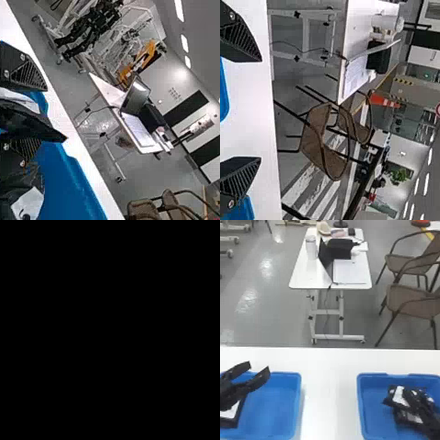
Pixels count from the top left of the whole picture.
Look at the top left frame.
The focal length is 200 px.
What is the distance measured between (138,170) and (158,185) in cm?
56.3

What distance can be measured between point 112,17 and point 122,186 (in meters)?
2.579

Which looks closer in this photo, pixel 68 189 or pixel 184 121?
pixel 68 189

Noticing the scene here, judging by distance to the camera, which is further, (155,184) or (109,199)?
(155,184)

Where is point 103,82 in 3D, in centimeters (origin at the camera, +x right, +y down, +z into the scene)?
(-4.2, -19.2, 141.0)

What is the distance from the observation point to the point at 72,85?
9.843 ft

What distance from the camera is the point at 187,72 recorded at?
727.1cm

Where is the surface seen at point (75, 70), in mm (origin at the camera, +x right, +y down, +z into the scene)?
(-623, -725, 3606)

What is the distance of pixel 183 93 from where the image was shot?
734.2 cm

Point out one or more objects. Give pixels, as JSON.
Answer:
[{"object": "crumpled black packet", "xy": [9, 112]}]

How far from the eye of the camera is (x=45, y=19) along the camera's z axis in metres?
3.925

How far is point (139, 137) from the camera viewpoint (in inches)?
46.22

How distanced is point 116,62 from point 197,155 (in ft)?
15.984

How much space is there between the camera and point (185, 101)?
291.03 inches

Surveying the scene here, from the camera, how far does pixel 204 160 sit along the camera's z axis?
7604 millimetres

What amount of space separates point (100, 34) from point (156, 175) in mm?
2658

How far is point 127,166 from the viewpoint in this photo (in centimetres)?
274.5
